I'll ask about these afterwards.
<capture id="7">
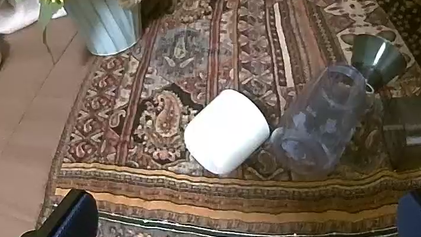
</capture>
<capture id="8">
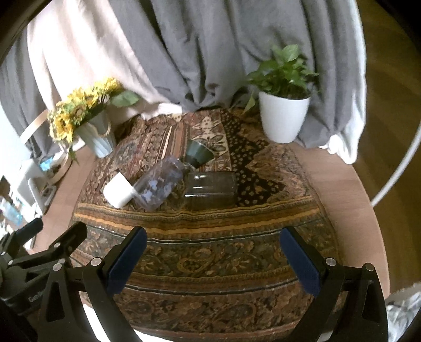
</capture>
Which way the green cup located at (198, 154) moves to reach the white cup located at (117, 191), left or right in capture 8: left.
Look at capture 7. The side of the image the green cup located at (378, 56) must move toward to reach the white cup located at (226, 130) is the left.
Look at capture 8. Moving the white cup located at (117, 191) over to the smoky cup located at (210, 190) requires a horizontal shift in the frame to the right.
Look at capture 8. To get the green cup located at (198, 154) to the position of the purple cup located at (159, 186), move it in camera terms 3in left, 3in down and 2in back.
